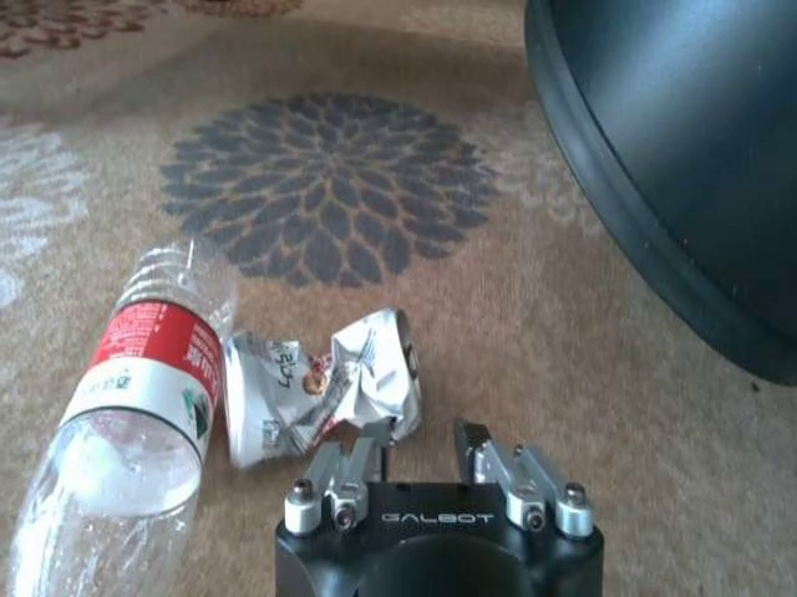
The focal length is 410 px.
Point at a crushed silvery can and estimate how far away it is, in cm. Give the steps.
Position in the image: (289, 397)
Edges: (225, 402), (416, 372)
Apparent span = √((416 - 225)² + (402 - 372)²) = 193 px
Actual span ≈ 10.2 cm
Depth = focal length · actual span / apparent span = 410 · 10.2 / 193 = 21.7 cm
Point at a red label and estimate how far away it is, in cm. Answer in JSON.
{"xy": [162, 332], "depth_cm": 20.0}
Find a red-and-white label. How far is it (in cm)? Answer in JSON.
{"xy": [156, 366], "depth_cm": 18.8}
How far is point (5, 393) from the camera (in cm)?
25.0
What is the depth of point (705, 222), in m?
0.154
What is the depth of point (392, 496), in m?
0.135
